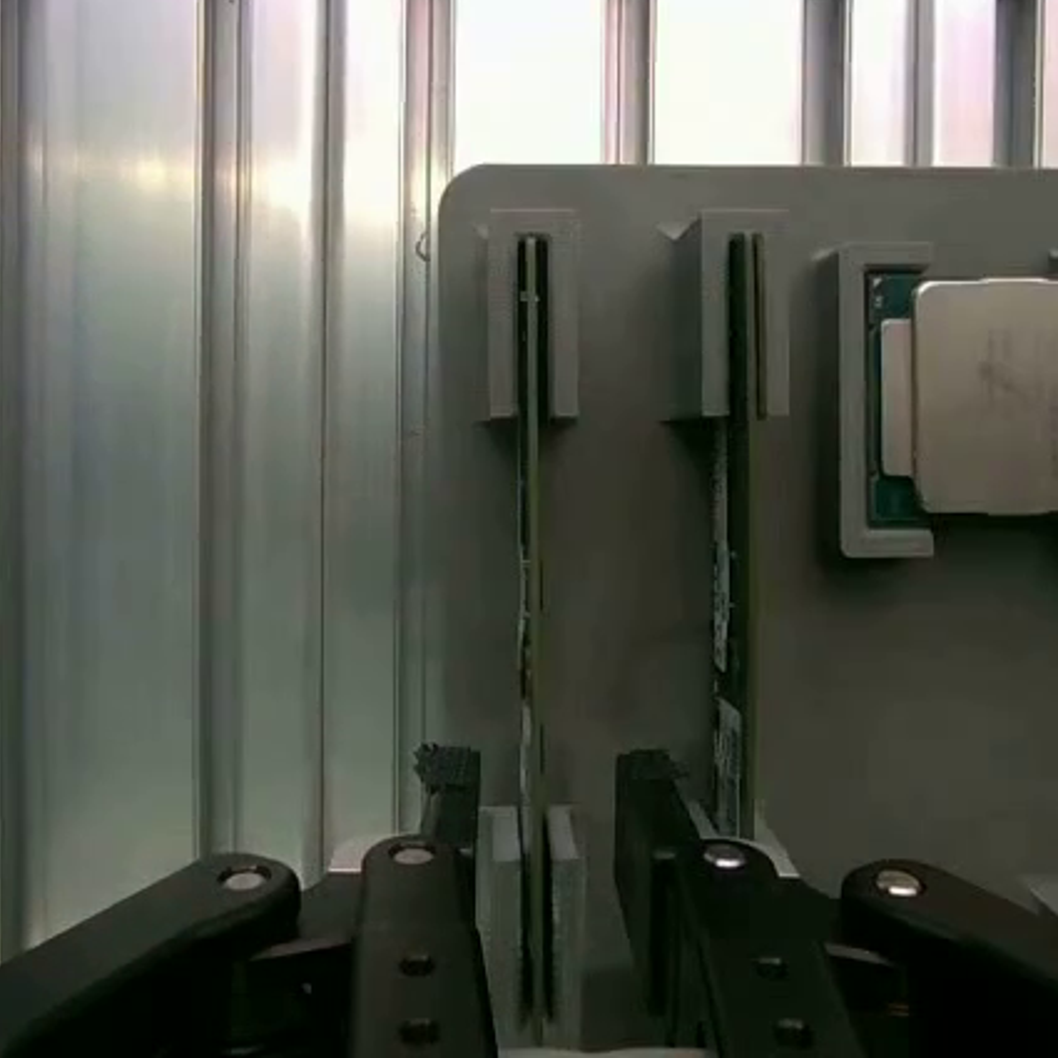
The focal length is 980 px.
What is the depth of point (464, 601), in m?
0.191
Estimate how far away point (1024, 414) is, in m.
0.178
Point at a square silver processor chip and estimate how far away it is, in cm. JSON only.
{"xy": [1016, 424], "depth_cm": 17.8}
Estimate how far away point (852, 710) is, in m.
0.191
